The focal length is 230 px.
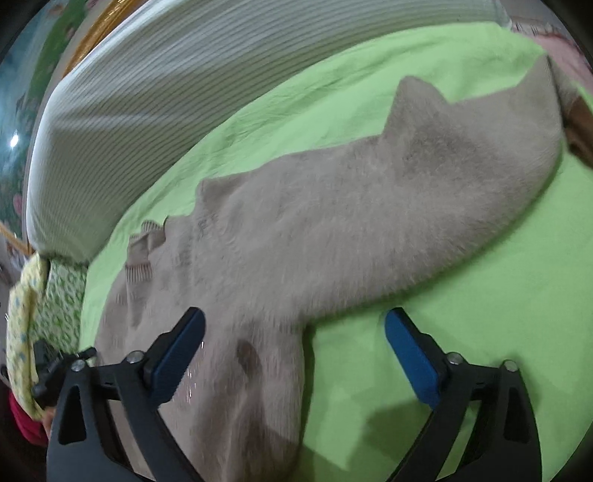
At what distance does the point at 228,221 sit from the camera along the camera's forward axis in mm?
213

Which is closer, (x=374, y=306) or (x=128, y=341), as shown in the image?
(x=374, y=306)

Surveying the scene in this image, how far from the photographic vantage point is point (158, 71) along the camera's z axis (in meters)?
0.196

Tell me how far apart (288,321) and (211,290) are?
0.318 ft

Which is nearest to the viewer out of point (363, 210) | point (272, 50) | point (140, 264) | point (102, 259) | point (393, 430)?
point (393, 430)

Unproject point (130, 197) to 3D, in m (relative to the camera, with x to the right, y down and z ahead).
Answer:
(-0.305, -0.082, 0.341)

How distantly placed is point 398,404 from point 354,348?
0.129ft

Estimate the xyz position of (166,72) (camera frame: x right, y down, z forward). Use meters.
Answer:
(-0.163, -0.216, 0.201)

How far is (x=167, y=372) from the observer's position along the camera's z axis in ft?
0.217

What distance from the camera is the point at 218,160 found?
11.39 inches

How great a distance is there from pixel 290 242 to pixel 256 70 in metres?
0.235

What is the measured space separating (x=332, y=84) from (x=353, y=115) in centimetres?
7.7

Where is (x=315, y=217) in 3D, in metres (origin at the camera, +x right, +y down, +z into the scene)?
(0.012, -0.015, 0.149)

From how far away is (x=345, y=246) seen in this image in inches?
4.89

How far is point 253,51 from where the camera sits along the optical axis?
211 millimetres

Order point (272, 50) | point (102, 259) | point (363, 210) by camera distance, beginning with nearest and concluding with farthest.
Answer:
1. point (363, 210)
2. point (272, 50)
3. point (102, 259)

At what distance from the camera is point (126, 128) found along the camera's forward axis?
0.241 metres

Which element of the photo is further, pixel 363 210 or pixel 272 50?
pixel 272 50

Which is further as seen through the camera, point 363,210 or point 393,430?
point 363,210

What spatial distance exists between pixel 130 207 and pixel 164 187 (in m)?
0.107

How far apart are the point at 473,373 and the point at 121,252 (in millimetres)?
528

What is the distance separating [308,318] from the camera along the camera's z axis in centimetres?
12.1

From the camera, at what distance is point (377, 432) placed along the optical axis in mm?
81
